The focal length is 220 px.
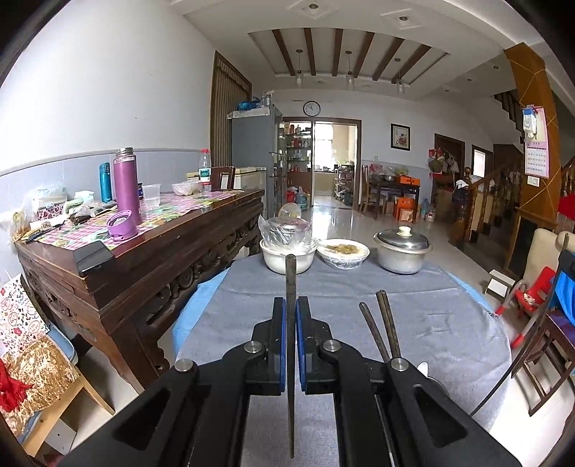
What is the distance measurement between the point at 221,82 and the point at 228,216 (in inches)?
110.74

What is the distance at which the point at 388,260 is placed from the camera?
0.682 metres

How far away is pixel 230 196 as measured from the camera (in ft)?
2.859

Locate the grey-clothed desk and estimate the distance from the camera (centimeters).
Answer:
(430, 323), 43.2 centimeters

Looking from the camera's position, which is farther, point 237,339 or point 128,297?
point 237,339

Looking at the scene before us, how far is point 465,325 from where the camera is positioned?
39.9 centimetres

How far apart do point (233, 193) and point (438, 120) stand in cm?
538.3

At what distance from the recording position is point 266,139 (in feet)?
9.398

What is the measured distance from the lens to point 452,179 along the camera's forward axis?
4065 mm

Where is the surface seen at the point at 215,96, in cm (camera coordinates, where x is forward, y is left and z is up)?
(230.2, 93.8, 196.8)

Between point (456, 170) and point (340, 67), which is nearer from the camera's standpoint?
point (340, 67)

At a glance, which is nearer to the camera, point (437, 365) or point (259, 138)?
point (437, 365)

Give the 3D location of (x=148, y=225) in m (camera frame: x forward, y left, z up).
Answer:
(0.454, 0.333, 0.051)

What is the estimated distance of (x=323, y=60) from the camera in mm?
2657

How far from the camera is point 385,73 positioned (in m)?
2.767

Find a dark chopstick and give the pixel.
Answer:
[290,280]

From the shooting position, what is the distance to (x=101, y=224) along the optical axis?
47.5 centimetres

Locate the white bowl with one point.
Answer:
[280, 257]

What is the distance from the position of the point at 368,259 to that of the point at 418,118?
16.407 feet

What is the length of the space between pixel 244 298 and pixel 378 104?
5.124 m
